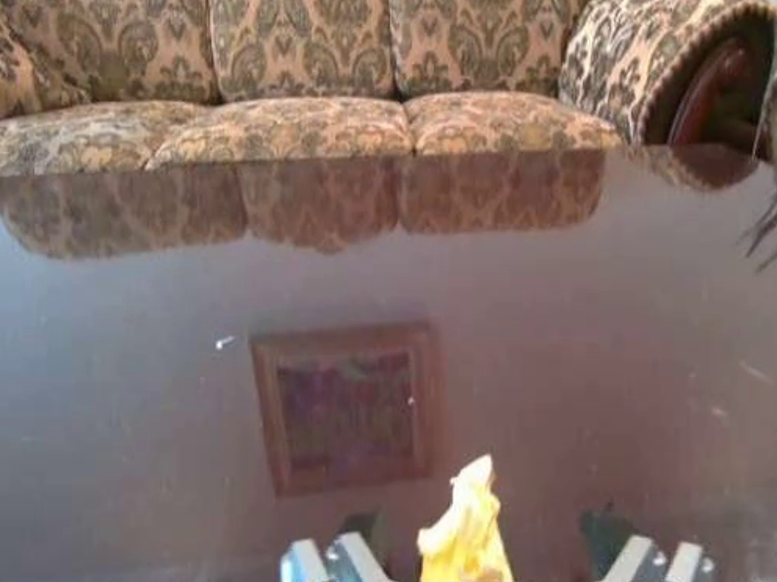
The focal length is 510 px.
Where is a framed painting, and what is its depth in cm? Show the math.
Position in the image: (348, 402)
Opposite edges: (262, 416), (435, 397)
Size in the image = sqrt((435 - 262)^2 + (416 - 397)^2) = 174 px
True size: about 10.8 cm
Depth = focal length * true size / size in the image = 510 * 10.8 / 174 = 31.7 cm
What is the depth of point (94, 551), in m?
0.241
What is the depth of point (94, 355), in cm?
36.9
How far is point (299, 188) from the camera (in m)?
0.683
